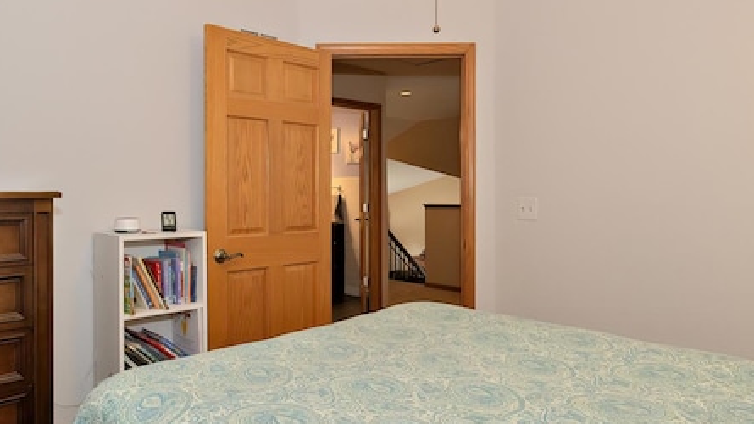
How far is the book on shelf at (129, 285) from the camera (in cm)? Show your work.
Edges: (129, 256), (129, 314)
Real size: about 25.9 cm
Size in pixels = 314 - 256 = 58 px
Focal length: about 560 px
Depth = focal length * real size / size in pixels = 560 * 25.9 / 58 = 250.1 cm
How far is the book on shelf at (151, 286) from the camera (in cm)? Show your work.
Edges: (136, 257), (161, 309)
Real size: about 25.8 cm
Size in pixels = sqrt((161 - 136)^2 + (309 - 257)^2) = 58 px
Depth = focal length * real size / size in pixels = 560 * 25.8 / 58 = 249.1 cm
